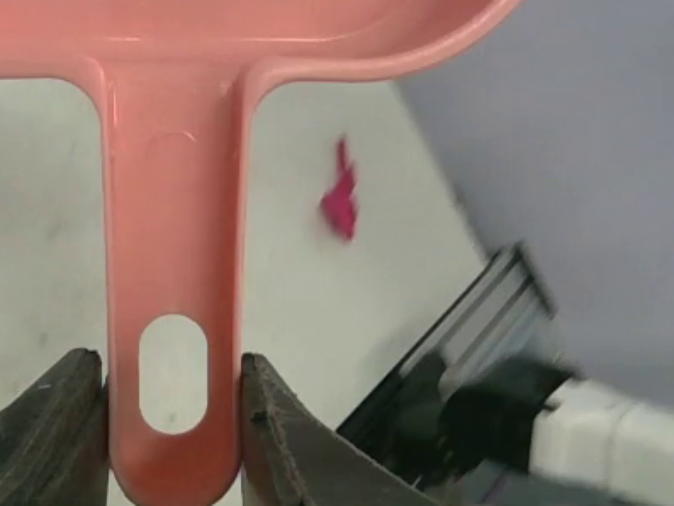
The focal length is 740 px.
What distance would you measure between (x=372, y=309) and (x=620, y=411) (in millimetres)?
225

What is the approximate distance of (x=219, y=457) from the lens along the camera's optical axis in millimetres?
88

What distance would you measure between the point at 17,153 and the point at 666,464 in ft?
1.517

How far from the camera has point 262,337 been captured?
22.83 inches

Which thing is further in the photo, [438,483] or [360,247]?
[360,247]

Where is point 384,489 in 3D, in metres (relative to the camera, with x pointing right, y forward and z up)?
(0.005, 0.079, -0.025)

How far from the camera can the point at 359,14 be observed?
14.0 cm

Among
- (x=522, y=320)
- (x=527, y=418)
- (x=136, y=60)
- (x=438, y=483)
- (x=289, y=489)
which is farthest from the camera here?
(x=522, y=320)

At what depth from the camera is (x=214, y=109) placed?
12.0cm

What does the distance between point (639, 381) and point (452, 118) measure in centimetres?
35.3

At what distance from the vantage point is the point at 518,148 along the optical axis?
32.27 inches

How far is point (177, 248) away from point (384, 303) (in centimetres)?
57.7

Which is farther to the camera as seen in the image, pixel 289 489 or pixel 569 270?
pixel 569 270

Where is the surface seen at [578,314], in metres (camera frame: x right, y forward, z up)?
(0.261, 0.874, -0.070)

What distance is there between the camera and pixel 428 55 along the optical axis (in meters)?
0.125

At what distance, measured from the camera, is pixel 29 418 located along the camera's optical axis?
0.313 feet

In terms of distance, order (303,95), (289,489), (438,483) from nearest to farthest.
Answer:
(289,489) < (438,483) < (303,95)

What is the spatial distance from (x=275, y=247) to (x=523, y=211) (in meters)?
0.344

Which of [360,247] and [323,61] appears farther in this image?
[360,247]

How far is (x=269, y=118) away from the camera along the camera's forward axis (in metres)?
0.646

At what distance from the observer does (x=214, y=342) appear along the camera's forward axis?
0.128 meters

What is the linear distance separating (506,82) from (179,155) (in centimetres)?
71.7

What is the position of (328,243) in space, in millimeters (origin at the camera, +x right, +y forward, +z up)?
(-10, 660, 8)
